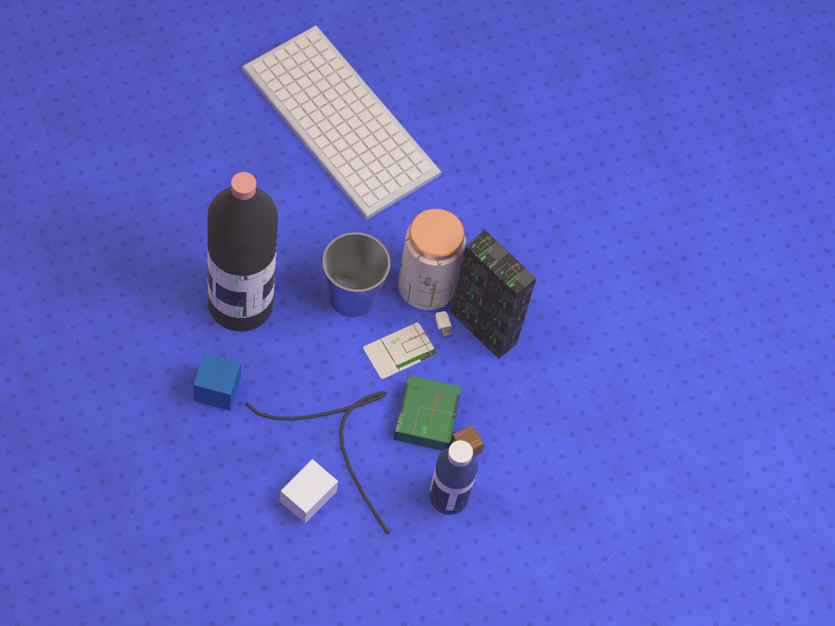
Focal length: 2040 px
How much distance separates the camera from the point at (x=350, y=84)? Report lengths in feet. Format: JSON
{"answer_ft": 9.5}
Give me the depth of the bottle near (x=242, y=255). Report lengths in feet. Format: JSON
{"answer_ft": 8.3}
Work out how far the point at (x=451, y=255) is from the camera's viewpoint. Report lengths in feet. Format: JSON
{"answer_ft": 8.7}
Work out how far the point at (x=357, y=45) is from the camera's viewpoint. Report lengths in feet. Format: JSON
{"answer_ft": 9.7}
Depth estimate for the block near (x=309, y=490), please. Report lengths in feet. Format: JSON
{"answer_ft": 8.5}
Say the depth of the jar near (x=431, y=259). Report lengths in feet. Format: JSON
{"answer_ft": 8.7}
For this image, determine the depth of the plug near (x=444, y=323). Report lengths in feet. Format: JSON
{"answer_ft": 9.0}
